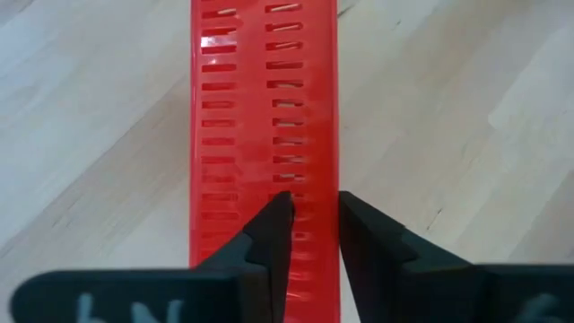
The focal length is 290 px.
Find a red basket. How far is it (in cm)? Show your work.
Pixel: (264, 40)
Endpoints: (192, 162), (336, 160)
Size in the image = sqrt((336 - 192)^2 + (162 - 160)^2) = 144 px
Physical size: about 5.6 cm
Distance from the camera = focal length * physical size / size in the image = 290 * 5.6 / 144 = 11.3 cm
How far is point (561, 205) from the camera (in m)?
0.248
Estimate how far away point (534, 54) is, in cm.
24.6
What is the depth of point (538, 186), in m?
0.244
